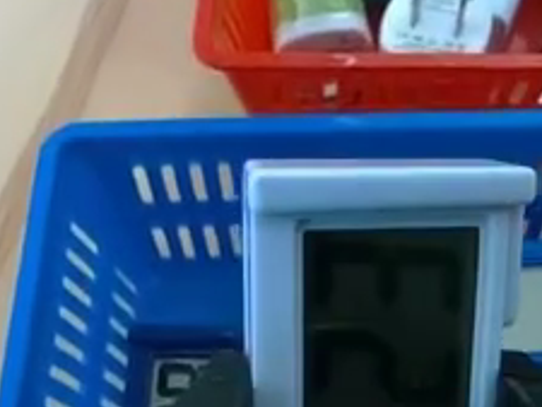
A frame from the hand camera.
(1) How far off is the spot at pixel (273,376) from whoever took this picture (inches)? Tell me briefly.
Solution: From the lens, the spot at pixel (273,376) is about 3.7 in away.
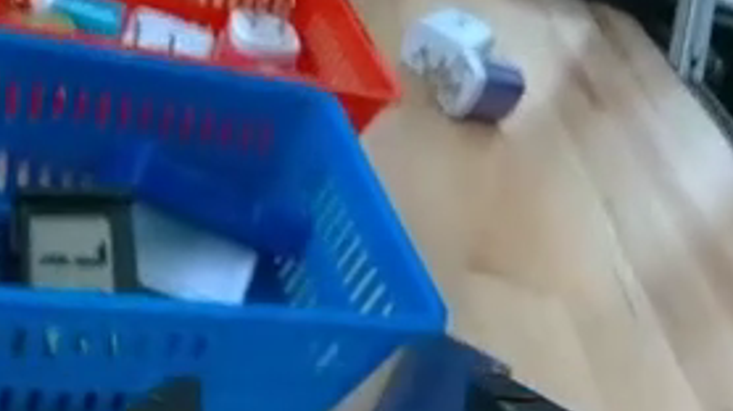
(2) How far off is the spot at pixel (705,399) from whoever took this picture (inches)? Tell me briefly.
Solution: From the lens, the spot at pixel (705,399) is about 13.5 in away.
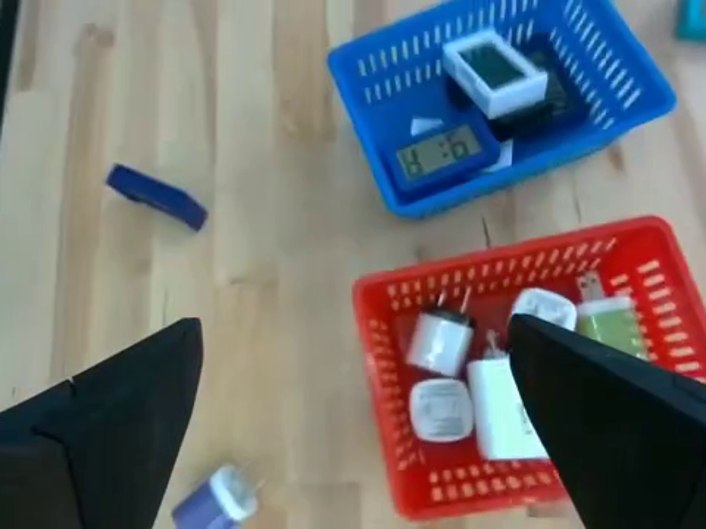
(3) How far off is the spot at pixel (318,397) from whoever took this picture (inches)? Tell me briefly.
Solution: From the lens, the spot at pixel (318,397) is about 11.2 in away.
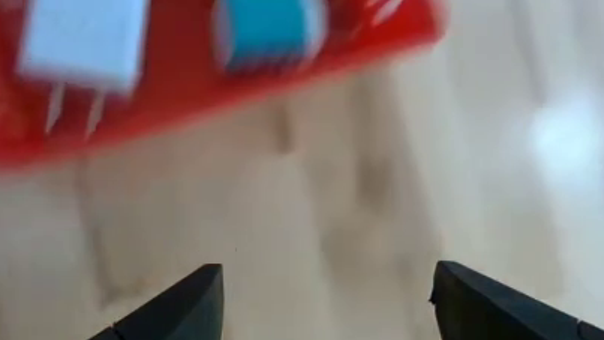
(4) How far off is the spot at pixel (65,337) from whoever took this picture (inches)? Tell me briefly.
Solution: From the lens, the spot at pixel (65,337) is about 6.6 in away.
